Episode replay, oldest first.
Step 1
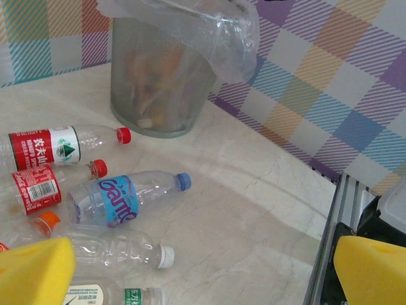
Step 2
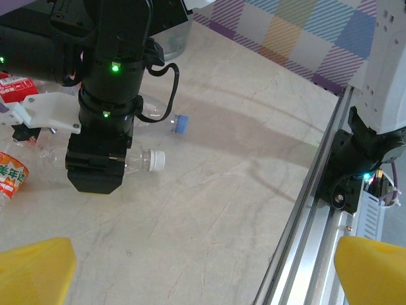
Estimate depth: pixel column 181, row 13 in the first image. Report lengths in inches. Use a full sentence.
Looking through the camera, pixel column 181, row 13 in the first image is about 15.2 in away.
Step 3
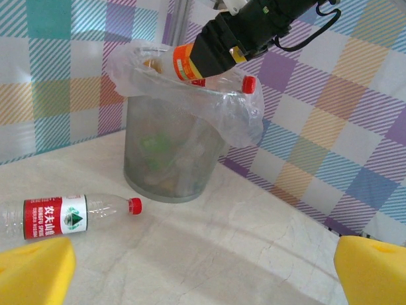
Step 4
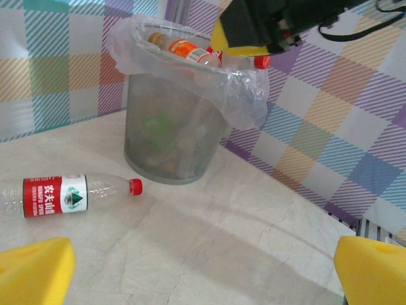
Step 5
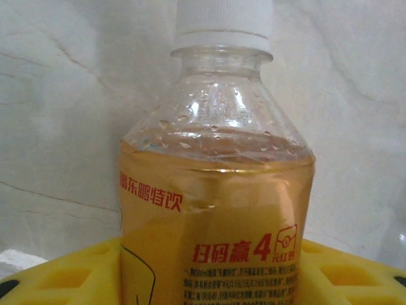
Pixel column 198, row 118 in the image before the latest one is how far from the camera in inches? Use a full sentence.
The depth of pixel column 198, row 118 in the image before the latest one is 19.3 in.
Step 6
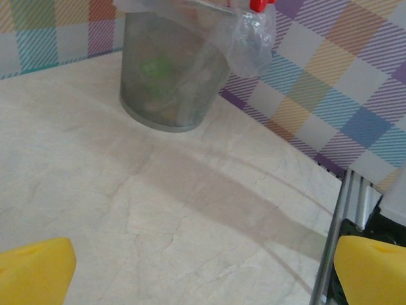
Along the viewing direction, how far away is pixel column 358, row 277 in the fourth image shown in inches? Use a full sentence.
The photo places pixel column 358, row 277 in the fourth image shown at a depth of 3.2 in.
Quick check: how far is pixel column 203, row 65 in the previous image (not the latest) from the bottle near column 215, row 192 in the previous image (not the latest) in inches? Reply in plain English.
Straight-line distance, pixel column 203, row 65 in the previous image (not the latest) to the bottle near column 215, row 192 in the previous image (not the latest): 1.5 in.
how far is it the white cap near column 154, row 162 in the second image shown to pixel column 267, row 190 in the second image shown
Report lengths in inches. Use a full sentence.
Pixel column 267, row 190 in the second image shown lies at a distance from the white cap near column 154, row 162 in the second image shown of about 7.6 in.
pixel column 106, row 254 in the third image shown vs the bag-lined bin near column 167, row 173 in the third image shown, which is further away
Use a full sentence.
Between pixel column 106, row 254 in the third image shown and the bag-lined bin near column 167, row 173 in the third image shown, the more distant from the lens is the bag-lined bin near column 167, row 173 in the third image shown.
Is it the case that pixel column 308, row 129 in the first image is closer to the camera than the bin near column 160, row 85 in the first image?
No.
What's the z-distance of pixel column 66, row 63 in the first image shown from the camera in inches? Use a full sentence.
The camera is separated from pixel column 66, row 63 in the first image shown by 26.0 in.
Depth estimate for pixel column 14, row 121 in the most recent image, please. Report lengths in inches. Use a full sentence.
The distance between the lens and pixel column 14, row 121 in the most recent image is 18.0 in.
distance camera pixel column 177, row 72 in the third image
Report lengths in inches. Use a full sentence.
Along the camera's viewing axis, pixel column 177, row 72 in the third image is 16.7 in out.
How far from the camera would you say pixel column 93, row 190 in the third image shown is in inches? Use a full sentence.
Relative to the camera, pixel column 93, row 190 in the third image shown sits at a depth of 21.8 in.
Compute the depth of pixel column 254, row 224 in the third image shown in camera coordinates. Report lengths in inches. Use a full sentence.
Along the camera's viewing axis, pixel column 254, row 224 in the third image shown is 23.8 in out.
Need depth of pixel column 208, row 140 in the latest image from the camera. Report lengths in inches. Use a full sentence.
Along the camera's viewing axis, pixel column 208, row 140 in the latest image is 24.0 in out.
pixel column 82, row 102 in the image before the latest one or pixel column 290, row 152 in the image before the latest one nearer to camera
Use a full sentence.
Out of pixel column 82, row 102 in the image before the latest one and pixel column 290, row 152 in the image before the latest one, closest to the camera is pixel column 290, row 152 in the image before the latest one.
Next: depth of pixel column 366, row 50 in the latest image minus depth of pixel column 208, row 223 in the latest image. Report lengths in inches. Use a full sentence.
Seen from the camera, pixel column 366, row 50 in the latest image lies further off than pixel column 208, row 223 in the latest image by about 5.7 in.
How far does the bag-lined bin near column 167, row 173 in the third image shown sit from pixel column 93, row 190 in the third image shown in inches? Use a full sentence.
In the real scene, pixel column 93, row 190 in the third image shown and the bag-lined bin near column 167, row 173 in the third image shown are separated by 6.5 in, point to point.
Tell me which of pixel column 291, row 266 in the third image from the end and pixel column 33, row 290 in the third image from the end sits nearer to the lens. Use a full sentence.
Out of pixel column 291, row 266 in the third image from the end and pixel column 33, row 290 in the third image from the end, closest to the camera is pixel column 33, row 290 in the third image from the end.
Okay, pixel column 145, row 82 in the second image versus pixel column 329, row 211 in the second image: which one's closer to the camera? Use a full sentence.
Looking at pixel column 145, row 82 in the second image and pixel column 329, row 211 in the second image, what sits nearer the lens is pixel column 329, row 211 in the second image.
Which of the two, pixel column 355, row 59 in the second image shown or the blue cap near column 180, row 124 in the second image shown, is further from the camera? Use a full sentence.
Between pixel column 355, row 59 in the second image shown and the blue cap near column 180, row 124 in the second image shown, the more distant from the lens is pixel column 355, row 59 in the second image shown.
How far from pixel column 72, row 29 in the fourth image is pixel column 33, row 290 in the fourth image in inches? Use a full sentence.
As the crow flies, pixel column 33, row 290 in the fourth image to pixel column 72, row 29 in the fourth image is 24.6 in.
